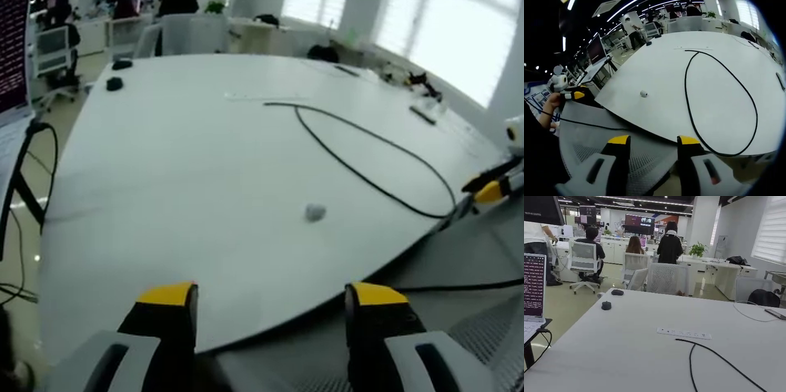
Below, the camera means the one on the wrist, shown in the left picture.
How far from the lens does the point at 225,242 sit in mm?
320

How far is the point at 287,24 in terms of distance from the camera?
3.29 metres

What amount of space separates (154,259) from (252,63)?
97.2 cm

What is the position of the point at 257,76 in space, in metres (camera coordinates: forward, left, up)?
(0.822, 0.022, 0.457)

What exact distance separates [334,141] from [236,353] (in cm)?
51.6

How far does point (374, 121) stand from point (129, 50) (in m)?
2.07

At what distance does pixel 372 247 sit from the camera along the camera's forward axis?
0.35 meters

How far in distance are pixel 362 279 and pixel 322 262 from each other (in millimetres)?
67

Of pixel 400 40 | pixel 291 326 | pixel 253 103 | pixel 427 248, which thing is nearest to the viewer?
pixel 291 326

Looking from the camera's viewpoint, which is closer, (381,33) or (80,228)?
(80,228)

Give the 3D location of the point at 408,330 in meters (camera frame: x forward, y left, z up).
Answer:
(0.062, -0.051, -0.049)

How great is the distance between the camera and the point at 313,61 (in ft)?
4.09

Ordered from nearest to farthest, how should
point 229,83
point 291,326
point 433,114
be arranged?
point 291,326 → point 229,83 → point 433,114

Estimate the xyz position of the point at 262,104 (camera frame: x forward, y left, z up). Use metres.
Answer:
(0.646, 0.000, 0.265)

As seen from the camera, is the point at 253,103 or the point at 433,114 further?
the point at 433,114

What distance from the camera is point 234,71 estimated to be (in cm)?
83.8

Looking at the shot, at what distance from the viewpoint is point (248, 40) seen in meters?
3.55

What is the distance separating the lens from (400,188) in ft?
1.57

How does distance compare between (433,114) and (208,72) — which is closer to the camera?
(208,72)

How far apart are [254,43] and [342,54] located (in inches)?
70.59

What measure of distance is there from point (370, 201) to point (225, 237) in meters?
0.28

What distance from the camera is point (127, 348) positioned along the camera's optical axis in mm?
54

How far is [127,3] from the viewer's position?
5.090 ft
